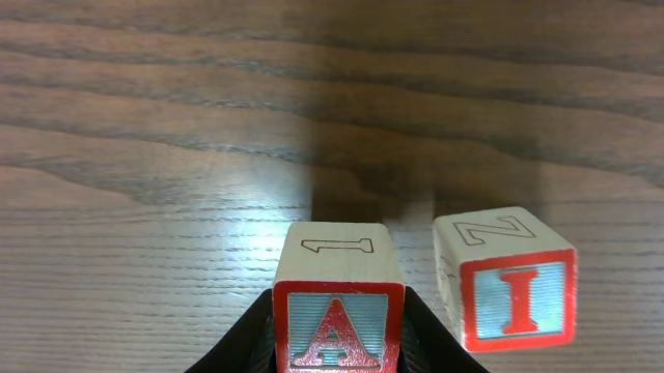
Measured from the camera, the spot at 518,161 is 11 centimeters away.
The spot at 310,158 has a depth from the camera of 11 centimeters.
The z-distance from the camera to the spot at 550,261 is 8 centimeters.
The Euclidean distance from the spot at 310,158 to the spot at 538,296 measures 8 centimeters.
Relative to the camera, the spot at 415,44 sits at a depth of 10 centimeters.
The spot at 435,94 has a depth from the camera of 10 centimeters.
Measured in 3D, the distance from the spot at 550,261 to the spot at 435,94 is 6 centimeters.
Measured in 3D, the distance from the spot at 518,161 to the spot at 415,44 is 5 centimeters.
